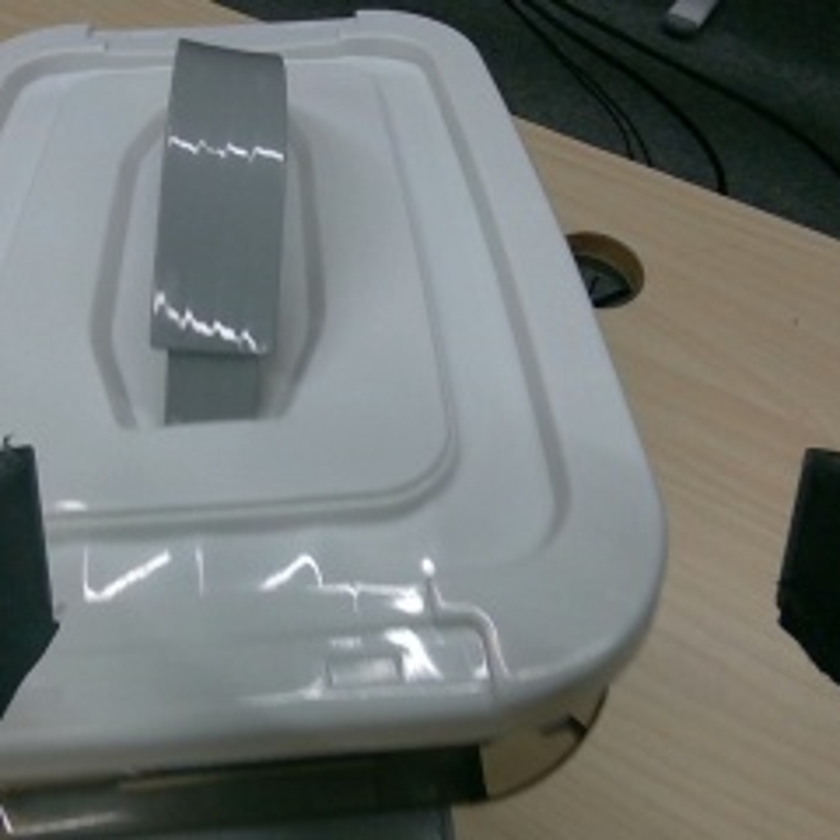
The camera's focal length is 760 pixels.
Pulling the white lid toward the side edge of the photo it's farthest from: right or left?
Right
Of the two sideways gaps around the white lid, is the gap to the left border the larger one?
No
Taking max over x of the image's centre point and the grey handle, which would be picked, the object or the centre?
The centre
With columns numbered from the right edge, is the column shift that would bring the grey handle to the centre positive or negative?
Negative
